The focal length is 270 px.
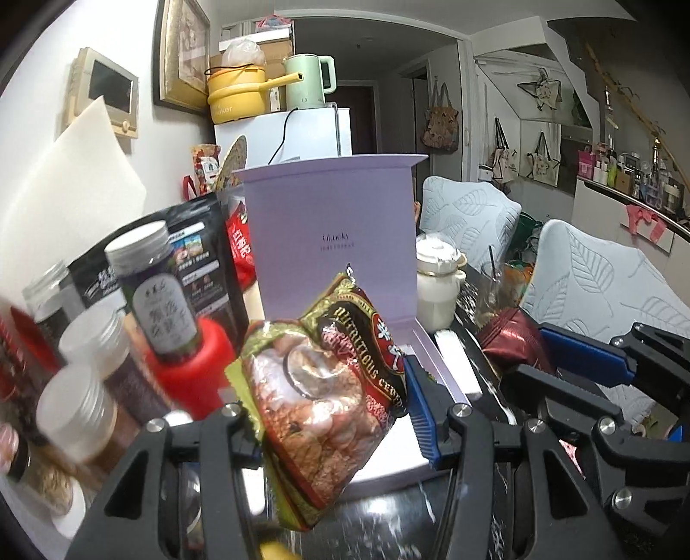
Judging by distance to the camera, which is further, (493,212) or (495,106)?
(495,106)

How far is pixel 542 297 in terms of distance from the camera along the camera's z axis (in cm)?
45.6

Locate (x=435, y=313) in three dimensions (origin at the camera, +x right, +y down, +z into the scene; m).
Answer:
(0.150, 0.037, 0.411)

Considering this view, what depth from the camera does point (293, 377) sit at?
2.94 inches

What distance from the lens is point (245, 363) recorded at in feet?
0.255

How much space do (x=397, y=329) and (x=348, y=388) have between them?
0.338 metres

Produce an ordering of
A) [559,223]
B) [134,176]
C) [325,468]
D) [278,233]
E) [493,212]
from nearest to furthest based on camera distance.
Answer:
1. [325,468]
2. [278,233]
3. [134,176]
4. [559,223]
5. [493,212]

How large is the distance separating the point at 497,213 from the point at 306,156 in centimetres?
69.0

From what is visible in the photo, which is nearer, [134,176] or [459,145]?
[134,176]

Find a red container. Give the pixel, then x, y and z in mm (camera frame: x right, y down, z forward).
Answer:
[194, 371], at (-136, 73, 206)

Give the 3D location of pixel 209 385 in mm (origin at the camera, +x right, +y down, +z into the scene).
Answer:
(-126, 89, 216)

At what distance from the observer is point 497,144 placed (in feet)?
5.288

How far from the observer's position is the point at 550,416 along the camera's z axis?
2.51 inches

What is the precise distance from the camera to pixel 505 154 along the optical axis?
1.609 meters

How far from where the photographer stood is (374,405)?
8.1cm

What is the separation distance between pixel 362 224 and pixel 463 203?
1.877ft

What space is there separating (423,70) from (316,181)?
2.836 m

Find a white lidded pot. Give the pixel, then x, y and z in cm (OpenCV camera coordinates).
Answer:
(438, 284), at (14.5, -0.9, 38.6)

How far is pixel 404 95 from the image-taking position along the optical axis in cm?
258.0

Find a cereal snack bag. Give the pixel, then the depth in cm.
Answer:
(324, 388), 7.4 cm

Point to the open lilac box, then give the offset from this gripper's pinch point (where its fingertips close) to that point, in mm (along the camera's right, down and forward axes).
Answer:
[332, 241], offset (-14, -99, 210)
